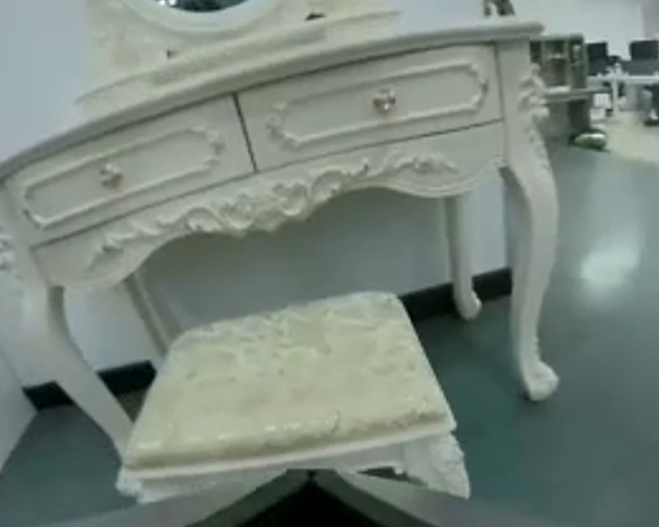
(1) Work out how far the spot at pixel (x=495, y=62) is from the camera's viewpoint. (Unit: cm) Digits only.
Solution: 53
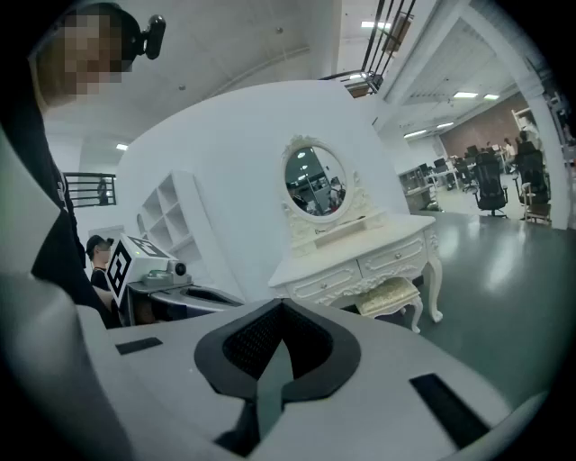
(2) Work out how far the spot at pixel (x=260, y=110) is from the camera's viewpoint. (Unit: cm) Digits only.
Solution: 96
